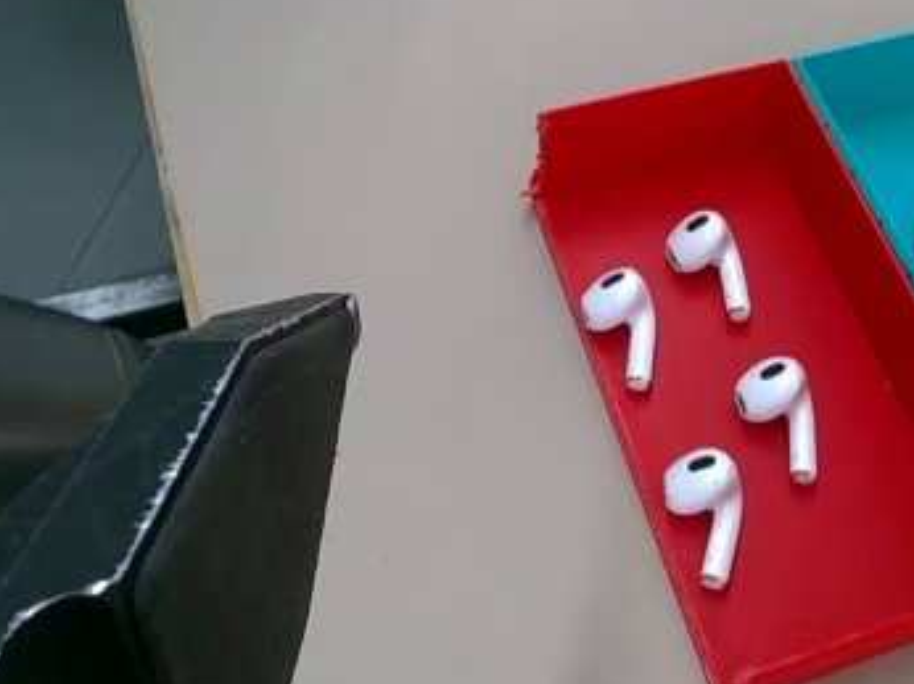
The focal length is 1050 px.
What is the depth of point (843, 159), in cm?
26.5
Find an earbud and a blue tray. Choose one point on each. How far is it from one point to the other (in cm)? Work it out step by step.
Earbud: at (701, 246), depth: about 26.8 cm
Blue tray: at (912, 114), depth: about 30.5 cm
Difference across the image: about 7.7 cm
Depth difference = 30.5 - 26.8 = 3.7 cm
Distance = sqrt(difference across the image^2 + depth difference^2) = sqrt(7.7^2 + 3.7^2) = 8.5 cm
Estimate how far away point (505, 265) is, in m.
0.272
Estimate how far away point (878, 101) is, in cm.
30.1
